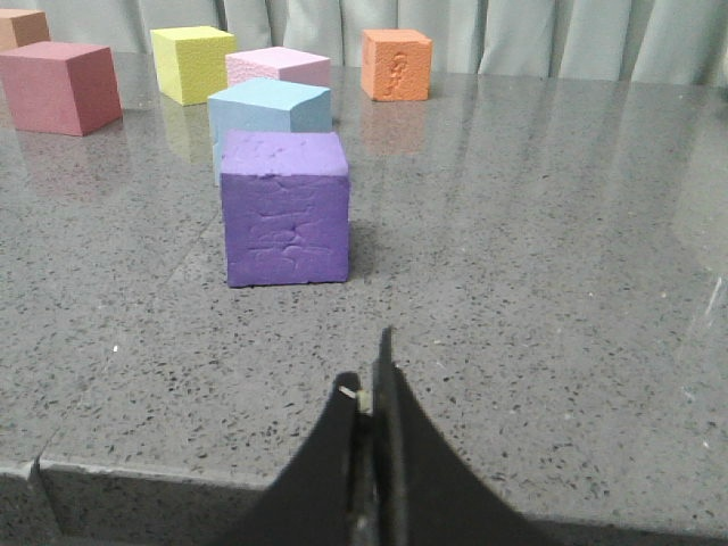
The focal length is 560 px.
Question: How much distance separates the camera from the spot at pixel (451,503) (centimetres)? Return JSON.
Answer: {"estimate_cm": 6.9}

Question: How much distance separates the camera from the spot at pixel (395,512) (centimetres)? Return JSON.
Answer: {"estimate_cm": 6.9}

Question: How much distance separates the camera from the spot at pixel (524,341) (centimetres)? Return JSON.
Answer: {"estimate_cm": 24.5}

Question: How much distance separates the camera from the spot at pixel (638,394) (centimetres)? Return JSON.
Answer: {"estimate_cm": 22.0}

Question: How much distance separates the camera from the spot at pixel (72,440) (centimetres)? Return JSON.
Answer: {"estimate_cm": 19.0}

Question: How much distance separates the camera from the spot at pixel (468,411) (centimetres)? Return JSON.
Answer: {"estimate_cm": 20.8}

